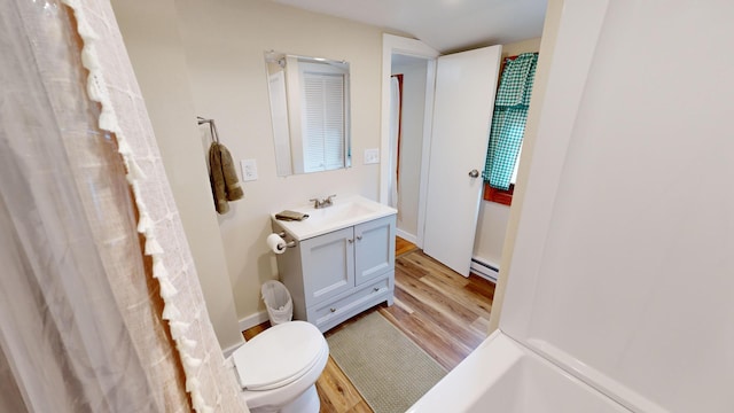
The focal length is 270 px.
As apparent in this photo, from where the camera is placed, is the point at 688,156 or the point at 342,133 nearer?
the point at 688,156

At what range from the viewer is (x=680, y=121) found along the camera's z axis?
0.66 meters

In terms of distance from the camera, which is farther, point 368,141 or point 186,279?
point 368,141

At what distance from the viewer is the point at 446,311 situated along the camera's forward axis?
2035 millimetres

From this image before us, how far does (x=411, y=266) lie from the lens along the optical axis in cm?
262

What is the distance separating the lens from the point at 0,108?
0.70ft

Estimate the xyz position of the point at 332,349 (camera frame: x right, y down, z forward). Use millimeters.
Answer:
(-224, 913, 1704)

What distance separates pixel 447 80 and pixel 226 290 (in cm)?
223

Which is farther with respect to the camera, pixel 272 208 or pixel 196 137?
pixel 272 208

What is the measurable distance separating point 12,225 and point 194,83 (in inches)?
56.8

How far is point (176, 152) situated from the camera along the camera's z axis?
3.80ft

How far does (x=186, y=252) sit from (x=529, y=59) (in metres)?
2.24

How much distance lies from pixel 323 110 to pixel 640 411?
6.54 feet

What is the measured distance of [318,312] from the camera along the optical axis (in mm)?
1703

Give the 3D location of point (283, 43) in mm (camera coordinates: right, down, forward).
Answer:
(-494, -971, 1582)

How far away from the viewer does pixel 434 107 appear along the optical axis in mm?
2414

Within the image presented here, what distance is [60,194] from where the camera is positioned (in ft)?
0.82

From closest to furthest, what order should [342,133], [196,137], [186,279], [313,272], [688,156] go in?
1. [186,279]
2. [688,156]
3. [196,137]
4. [313,272]
5. [342,133]

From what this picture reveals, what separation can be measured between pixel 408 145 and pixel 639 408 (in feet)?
8.12

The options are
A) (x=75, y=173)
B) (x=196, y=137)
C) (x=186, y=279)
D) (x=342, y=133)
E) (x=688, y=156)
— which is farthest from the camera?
(x=342, y=133)

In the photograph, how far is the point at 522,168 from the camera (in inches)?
36.4

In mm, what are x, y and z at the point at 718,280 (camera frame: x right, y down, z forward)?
(870, 183, 659)

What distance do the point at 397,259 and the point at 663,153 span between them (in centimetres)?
222
